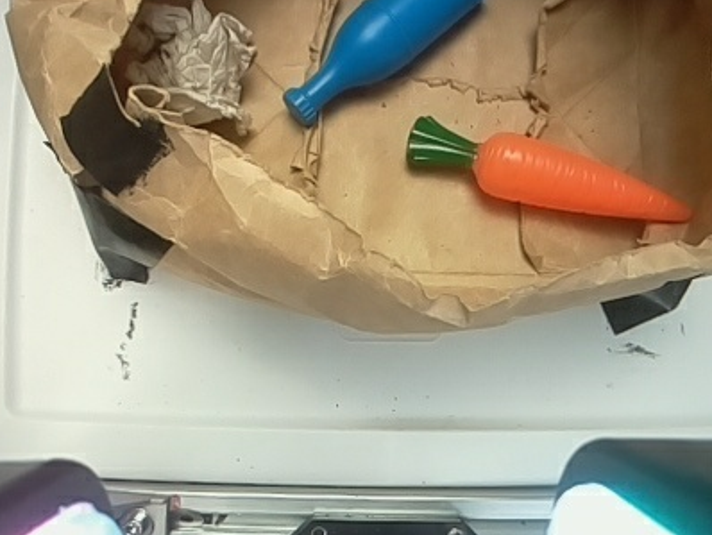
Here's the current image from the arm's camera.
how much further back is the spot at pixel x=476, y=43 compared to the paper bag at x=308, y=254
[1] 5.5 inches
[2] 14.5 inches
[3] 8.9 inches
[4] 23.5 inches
1
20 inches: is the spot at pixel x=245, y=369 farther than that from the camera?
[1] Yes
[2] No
2
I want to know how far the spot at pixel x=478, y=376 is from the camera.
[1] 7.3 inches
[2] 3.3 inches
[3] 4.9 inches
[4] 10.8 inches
4
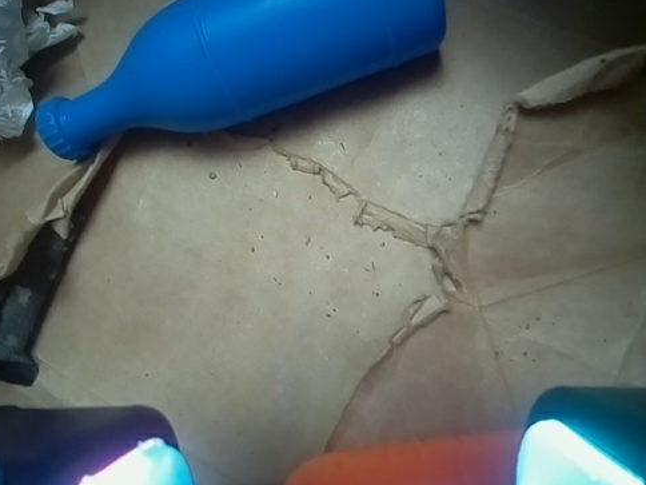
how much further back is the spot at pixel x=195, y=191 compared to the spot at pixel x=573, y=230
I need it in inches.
1.1 inches
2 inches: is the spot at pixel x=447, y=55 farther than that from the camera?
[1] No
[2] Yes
2
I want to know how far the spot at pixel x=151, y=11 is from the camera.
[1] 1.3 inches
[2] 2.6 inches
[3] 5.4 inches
3
